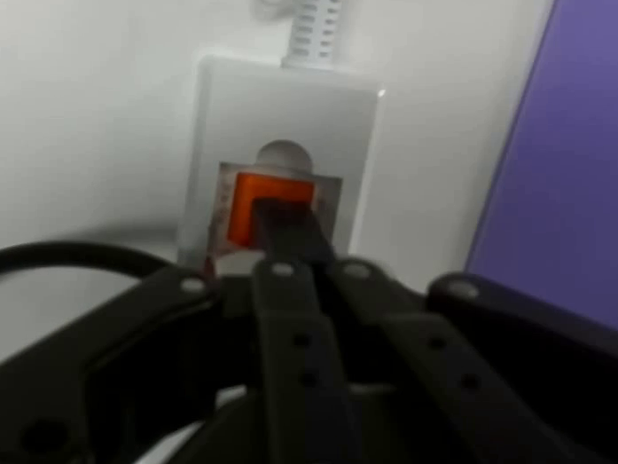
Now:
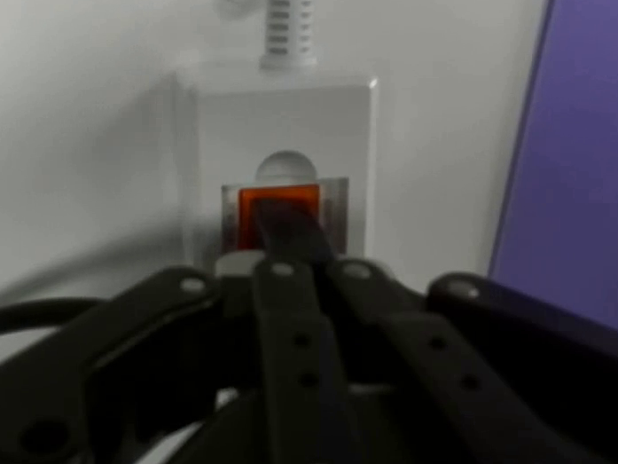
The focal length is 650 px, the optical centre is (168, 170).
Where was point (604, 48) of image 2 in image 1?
[590, 96]
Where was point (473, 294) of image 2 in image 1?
on the gripper
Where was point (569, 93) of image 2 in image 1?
[550, 136]
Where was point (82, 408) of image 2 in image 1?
on the gripper
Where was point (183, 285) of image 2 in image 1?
on the gripper
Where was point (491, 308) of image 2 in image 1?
on the gripper
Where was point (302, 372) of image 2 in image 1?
on the gripper
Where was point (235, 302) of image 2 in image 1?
on the gripper
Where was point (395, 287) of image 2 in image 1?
on the gripper
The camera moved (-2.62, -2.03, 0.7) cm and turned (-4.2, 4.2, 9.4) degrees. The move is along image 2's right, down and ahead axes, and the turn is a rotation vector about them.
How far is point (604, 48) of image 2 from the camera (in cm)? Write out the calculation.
Same point in image 1: (590, 96)
Lens distortion: small
Without the rotation = (590, 96) rotated by (4.2, -4.2, -9.4) degrees = (510, -11)
Parallax in x = 510 - 604 = -94 px
Pixels from centre = 510 - 168 = 342 px
Depth = (focal length * move right - pixels from centre * move ahead) / parallax = (650 * (-2.62) - 342 * 0.7) / (-94) = (-1703 - 239.4) / (-94) = -1942.4 / (-94) = 20.7 cm
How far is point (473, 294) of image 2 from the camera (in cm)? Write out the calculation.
Same point in image 1: it moves with the camera, so can't triangulate
Estimated depth ~ 11.8 cm
